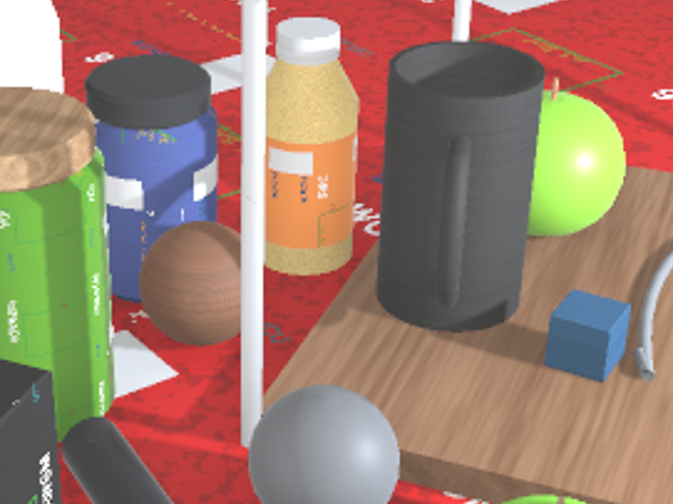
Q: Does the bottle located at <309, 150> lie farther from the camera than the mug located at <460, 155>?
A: Yep.
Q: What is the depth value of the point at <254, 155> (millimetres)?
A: 550 millimeters from the camera.
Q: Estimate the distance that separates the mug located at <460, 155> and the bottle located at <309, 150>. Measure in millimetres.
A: The distance is about 119 millimeters.
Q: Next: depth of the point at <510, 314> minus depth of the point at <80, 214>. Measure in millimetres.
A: Close to 117 millimeters.
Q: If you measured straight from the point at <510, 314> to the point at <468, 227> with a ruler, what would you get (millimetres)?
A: roughly 58 millimeters
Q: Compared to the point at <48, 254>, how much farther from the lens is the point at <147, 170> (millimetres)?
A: It's 110 millimeters deeper.
